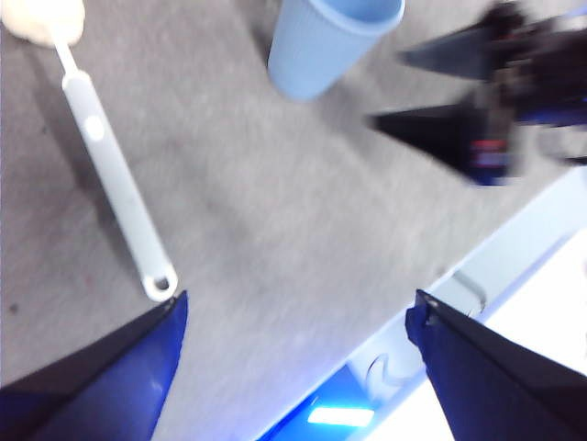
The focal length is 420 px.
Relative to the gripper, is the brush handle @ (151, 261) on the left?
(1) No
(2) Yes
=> 2
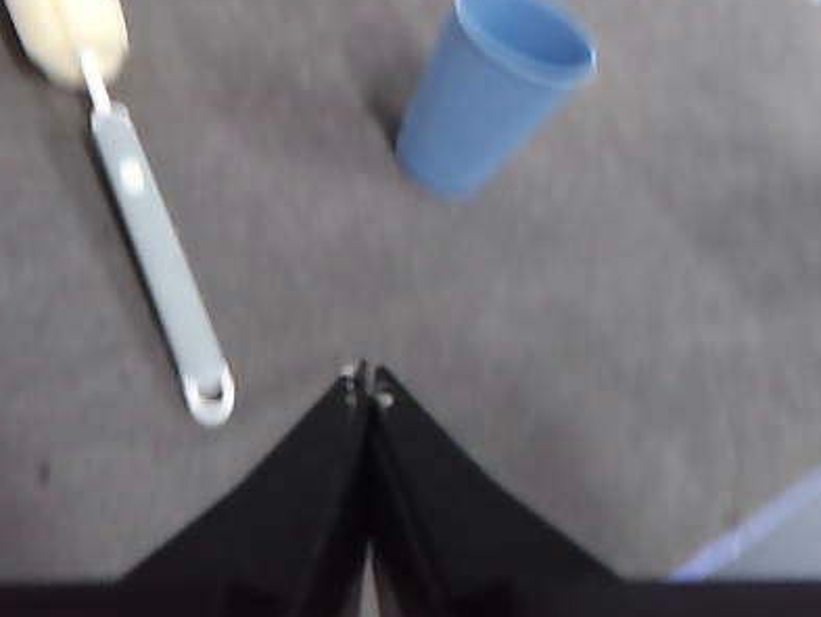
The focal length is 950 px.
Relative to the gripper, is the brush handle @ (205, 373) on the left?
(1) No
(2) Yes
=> 2
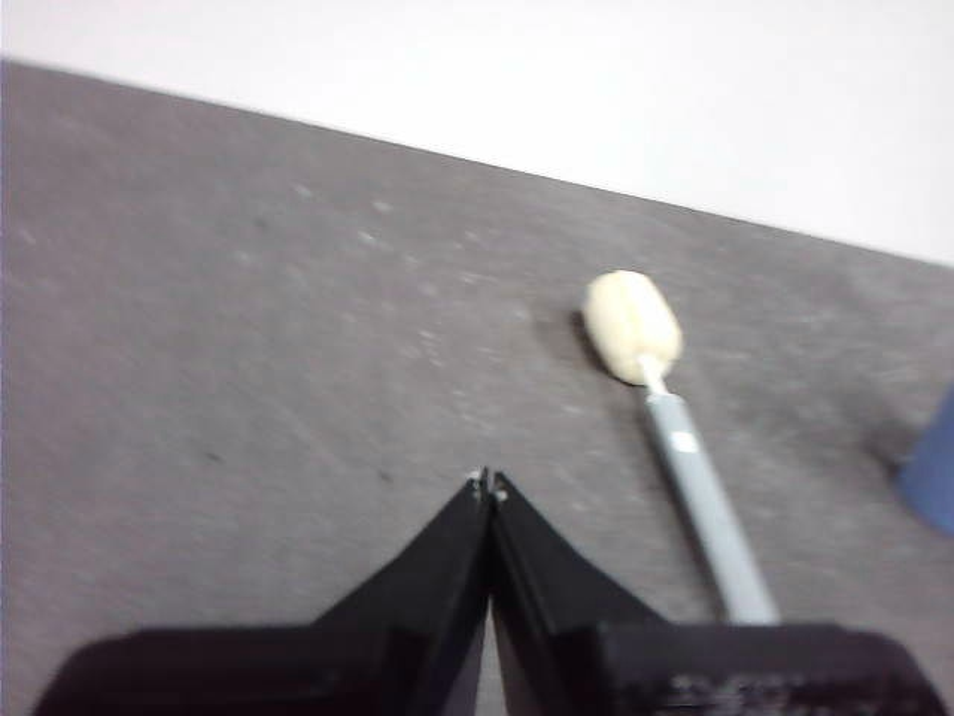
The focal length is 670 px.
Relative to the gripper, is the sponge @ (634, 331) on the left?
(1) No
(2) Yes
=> 1
